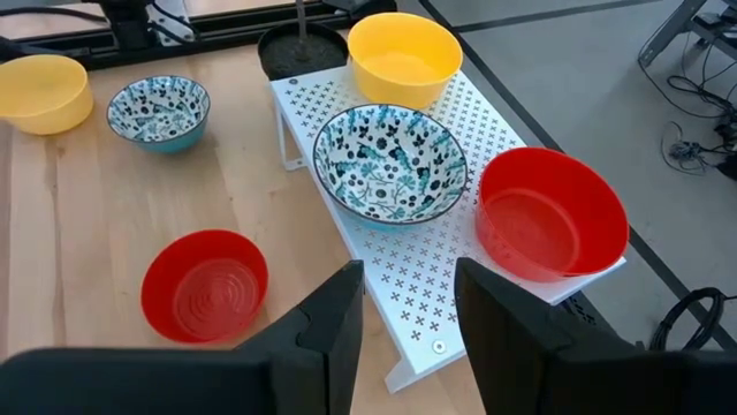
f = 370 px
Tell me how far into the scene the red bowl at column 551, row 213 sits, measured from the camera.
Roughly 335 millimeters.
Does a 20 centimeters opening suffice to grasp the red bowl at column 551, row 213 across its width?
Yes.
